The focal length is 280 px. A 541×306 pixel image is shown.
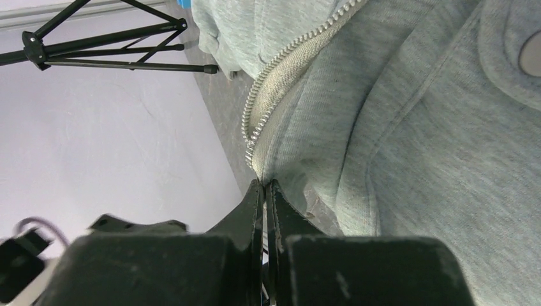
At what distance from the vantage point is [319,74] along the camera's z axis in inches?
5.56

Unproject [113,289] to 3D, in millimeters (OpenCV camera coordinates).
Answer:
(-17, 15, 30)

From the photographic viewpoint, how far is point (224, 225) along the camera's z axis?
8.6 cm

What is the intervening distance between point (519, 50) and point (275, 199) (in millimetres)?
108

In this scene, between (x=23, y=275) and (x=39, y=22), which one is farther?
(x=39, y=22)

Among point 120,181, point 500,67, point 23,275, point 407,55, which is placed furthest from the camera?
point 120,181

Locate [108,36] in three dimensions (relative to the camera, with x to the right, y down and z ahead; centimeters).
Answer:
(-31.8, -23.3, 54.2)

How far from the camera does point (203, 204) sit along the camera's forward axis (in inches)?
31.22

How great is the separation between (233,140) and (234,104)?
11.8cm

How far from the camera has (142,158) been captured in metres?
0.75

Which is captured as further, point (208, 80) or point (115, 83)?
point (115, 83)

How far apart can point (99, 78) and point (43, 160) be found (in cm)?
25.2

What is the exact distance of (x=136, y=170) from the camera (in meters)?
0.74

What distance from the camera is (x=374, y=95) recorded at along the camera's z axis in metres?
0.15

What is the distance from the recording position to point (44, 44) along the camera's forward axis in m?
0.49

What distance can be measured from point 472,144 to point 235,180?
0.71m

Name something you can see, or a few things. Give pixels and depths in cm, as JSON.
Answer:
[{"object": "zipper", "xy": [281, 67], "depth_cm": 13.1}]

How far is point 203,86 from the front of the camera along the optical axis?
69.5 cm
